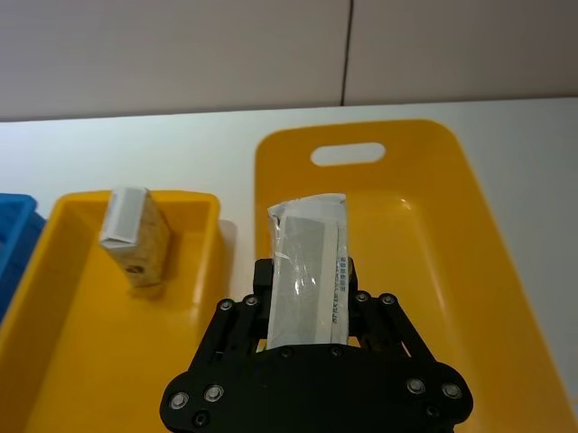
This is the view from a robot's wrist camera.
Prompt: How far back from the lens is pixel (71, 92)?
a) 51.0 centimeters
b) 26.5 centimeters
Response: a

Prompt: How much distance lies between pixel (327, 214) and pixel (222, 169), point to point?
a) 119.4 centimeters
b) 34.9 centimeters
c) 18.9 centimeters
d) 64.6 centimeters
Response: b

Prompt: At what distance from the camera does pixel (98, 227) appear?
a) 21.2 centimeters
b) 30.1 centimeters
c) 14.9 centimeters
d) 42.6 centimeters
Response: d

